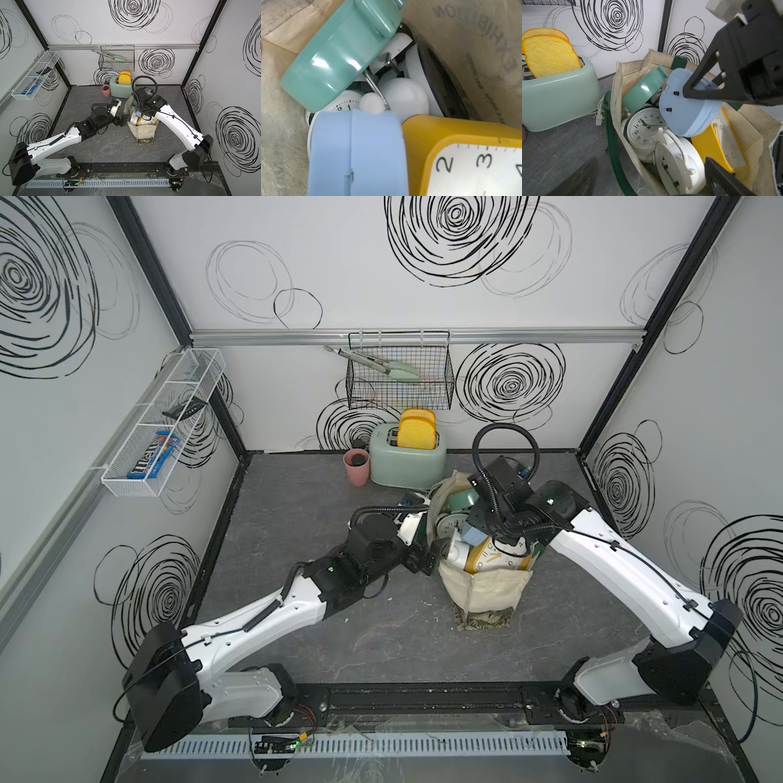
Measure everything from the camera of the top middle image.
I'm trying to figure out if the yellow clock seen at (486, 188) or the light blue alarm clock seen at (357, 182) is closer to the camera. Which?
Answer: the light blue alarm clock
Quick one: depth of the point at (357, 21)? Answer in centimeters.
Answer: approximately 13.5 cm
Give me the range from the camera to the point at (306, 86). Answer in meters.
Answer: approximately 0.147 m
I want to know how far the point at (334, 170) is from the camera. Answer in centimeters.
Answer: approximately 7.2 cm
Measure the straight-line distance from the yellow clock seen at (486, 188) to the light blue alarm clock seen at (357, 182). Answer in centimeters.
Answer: approximately 9.7 cm
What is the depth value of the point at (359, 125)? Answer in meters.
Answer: approximately 0.082 m
